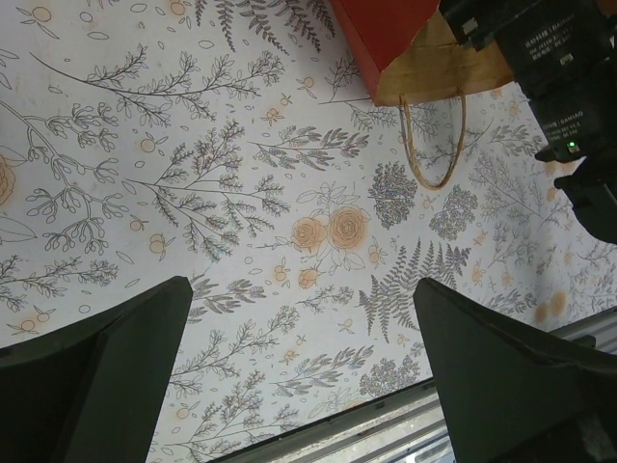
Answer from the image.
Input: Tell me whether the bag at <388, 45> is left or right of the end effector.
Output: right
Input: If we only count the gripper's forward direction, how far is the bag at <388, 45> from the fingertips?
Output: approximately 144 millimeters
